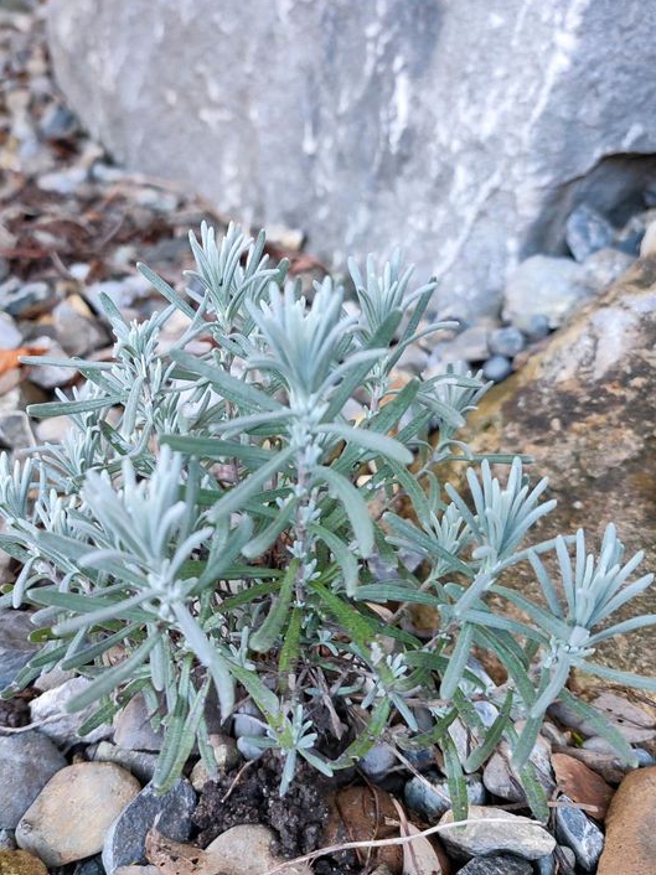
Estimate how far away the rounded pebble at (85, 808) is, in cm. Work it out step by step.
Edges: (111, 762), (45, 864)
Actual size ≈ 4.1 cm
Size in the image = √((111 - 45)² + (864 - 762)²) = 121 px
Focal length ≈ 830 px
Distance = focal length × actual size / size in the image = 830 × 4.1 / 121 = 28.1 cm
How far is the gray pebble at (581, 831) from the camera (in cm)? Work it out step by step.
Edges: (557, 802), (599, 859)
Actual size ≈ 2.4 cm
Size in the image = √((599 - 557)² + (859 - 802)²) = 71 px
Distance = focal length × actual size / size in the image = 830 × 2.4 / 71 = 28.1 cm
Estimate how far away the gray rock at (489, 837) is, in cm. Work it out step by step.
Edges: (436, 828), (555, 839)
Actual size ≈ 3.9 cm
Size in the image = √((555 - 436)² + (839 - 828)²) = 120 px
Distance = focal length × actual size / size in the image = 830 × 3.9 / 120 = 27.0 cm
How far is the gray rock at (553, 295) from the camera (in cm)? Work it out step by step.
Edges: (503, 293), (592, 293)
Actual size ≈ 4.8 cm
Size in the image = 592 - 503 = 89 px
Distance = focal length × actual size / size in the image = 830 × 4.8 / 89 = 44.8 cm
